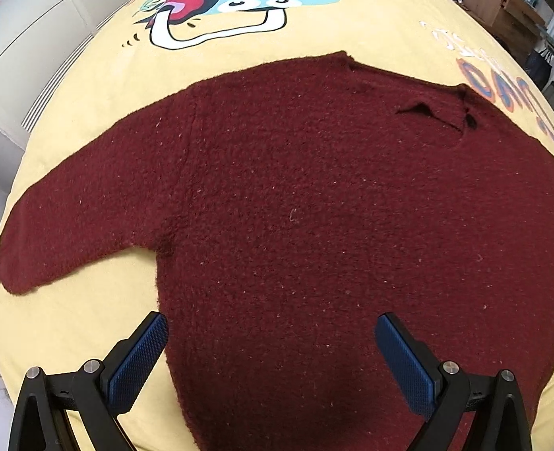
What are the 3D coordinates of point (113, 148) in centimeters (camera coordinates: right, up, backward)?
(-17.8, 8.7, -21.5)

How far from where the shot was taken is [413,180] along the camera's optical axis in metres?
0.19

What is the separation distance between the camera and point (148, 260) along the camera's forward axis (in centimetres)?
18.8

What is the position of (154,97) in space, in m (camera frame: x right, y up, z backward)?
(-0.155, 0.167, -0.255)

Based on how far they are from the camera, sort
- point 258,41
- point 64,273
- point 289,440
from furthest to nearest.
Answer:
point 258,41 > point 64,273 > point 289,440

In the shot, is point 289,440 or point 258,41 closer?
point 289,440

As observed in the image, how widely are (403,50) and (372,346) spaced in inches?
15.54

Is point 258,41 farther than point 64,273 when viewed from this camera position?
Yes

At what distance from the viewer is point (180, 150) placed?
0.670ft

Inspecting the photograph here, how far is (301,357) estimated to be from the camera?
0.517ft

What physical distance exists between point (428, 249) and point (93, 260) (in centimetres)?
30.2

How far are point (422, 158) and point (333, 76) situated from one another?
0.407 ft

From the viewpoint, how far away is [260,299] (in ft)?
0.56

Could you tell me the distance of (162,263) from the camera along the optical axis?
0.18 metres

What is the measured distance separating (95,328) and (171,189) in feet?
0.51

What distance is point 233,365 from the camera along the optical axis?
0.16 meters

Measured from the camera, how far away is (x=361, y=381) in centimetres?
14.9

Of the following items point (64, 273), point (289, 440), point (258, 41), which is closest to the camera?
point (289, 440)

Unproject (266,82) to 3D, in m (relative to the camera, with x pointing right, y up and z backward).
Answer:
(-0.010, 0.148, -0.223)

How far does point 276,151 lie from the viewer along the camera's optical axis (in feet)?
0.66

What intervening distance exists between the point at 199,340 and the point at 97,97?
40.0 cm

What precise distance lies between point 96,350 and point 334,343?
22.0 cm

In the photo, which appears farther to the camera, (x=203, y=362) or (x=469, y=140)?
(x=469, y=140)
